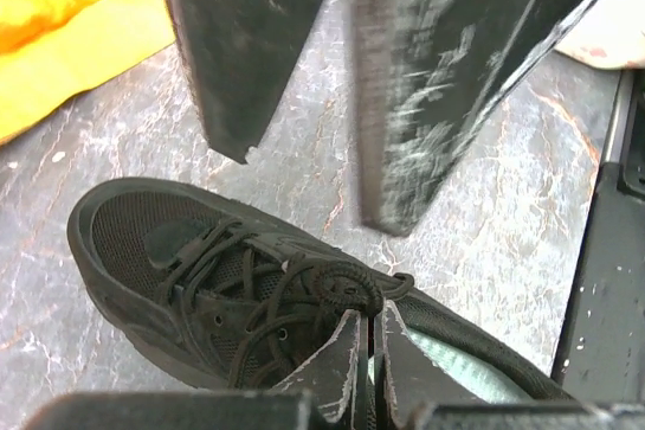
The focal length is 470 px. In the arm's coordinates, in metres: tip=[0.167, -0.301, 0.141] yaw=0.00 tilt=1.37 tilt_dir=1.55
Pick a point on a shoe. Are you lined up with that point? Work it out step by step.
Shoe: pixel (225, 294)
Going straight down, the gripper lands at: (373, 312)
Gap right in the image ≈ -0.059 m
Gap up in the image ≈ 0.023 m
Image right, in the arm's axes = (cos(yaw), sin(yaw)) = (cos(0.00), sin(0.00)) = (1.000, 0.000)
Image up, in the arm's axes = (-sin(yaw), cos(yaw)) = (0.000, 1.000)
Move = gap right × image right + gap up × image up = -0.059 × (1.000, 0.000) + 0.023 × (0.000, 1.000) = (-0.059, 0.023) m
Target = tip + move = (0.167, -0.301) + (-0.059, 0.023) = (0.108, -0.278) m
Length of the move = √((-0.059)² + 0.023²) = 0.063 m
Lined up (within 0.02 m)? 0.063 ≥ 0.02, so no
